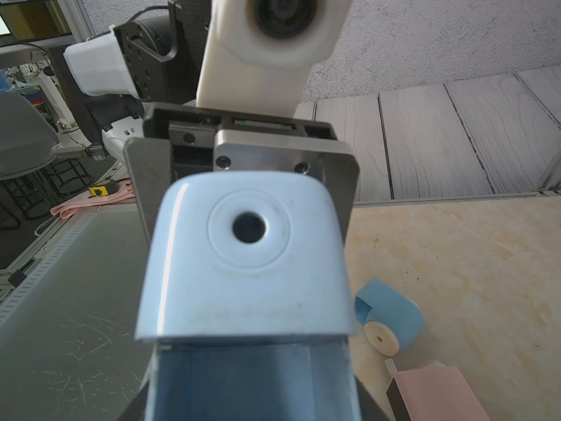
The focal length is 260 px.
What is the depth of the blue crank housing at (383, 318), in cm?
35.0
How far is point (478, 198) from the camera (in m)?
0.579
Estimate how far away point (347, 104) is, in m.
0.562
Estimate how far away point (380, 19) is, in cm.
47.6
